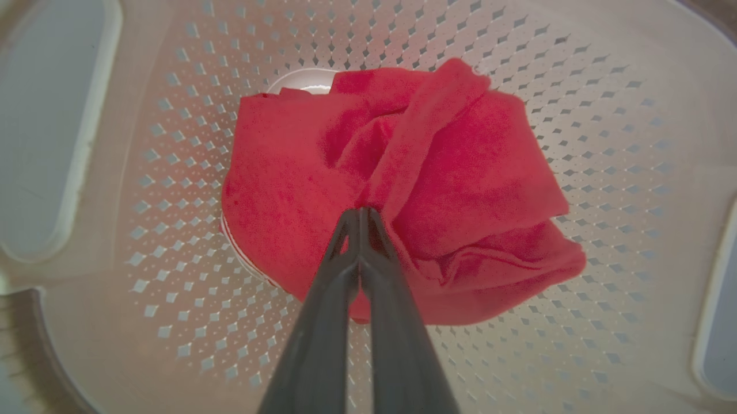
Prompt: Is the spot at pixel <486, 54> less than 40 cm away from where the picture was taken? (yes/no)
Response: yes

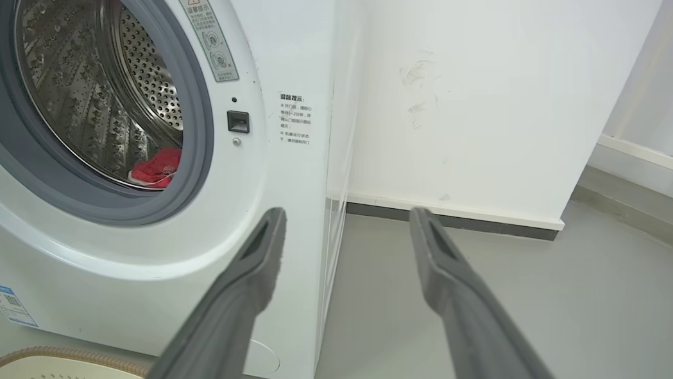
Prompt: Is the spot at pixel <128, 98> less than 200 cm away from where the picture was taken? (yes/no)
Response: yes

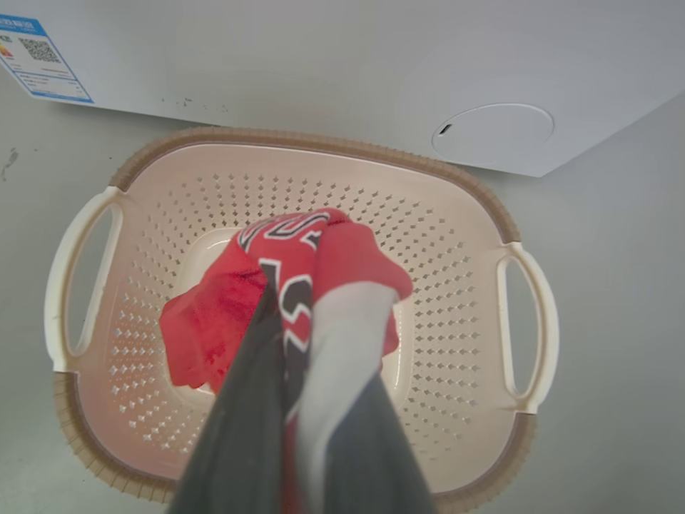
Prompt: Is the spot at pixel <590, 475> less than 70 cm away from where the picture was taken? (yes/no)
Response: yes

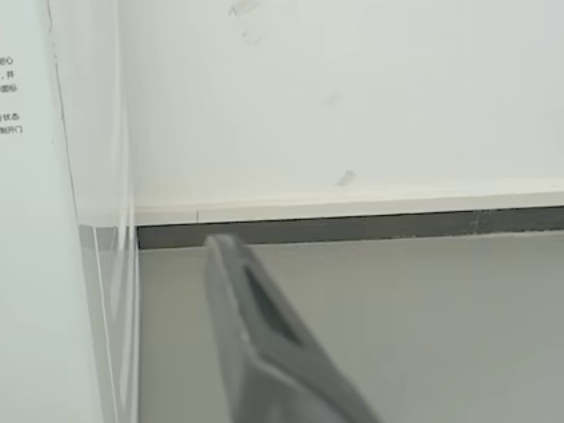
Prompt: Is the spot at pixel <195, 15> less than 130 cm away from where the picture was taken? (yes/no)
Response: yes

